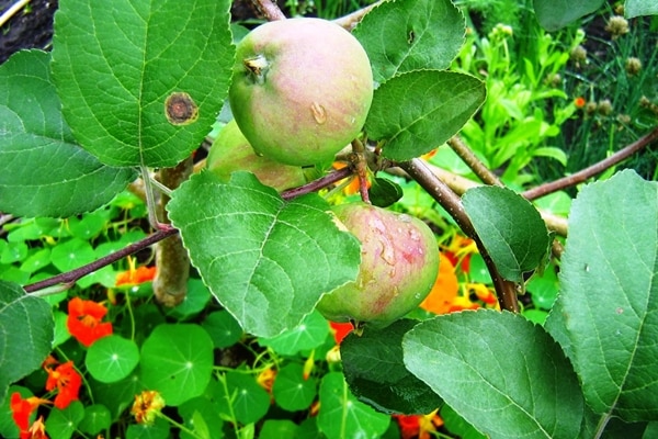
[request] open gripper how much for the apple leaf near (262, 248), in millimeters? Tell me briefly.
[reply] Best guess: 53 mm.
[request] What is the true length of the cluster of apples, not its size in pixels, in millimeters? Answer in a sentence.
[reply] I make the cluster of apples about 130 mm.
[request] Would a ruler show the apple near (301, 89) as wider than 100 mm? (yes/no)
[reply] No.
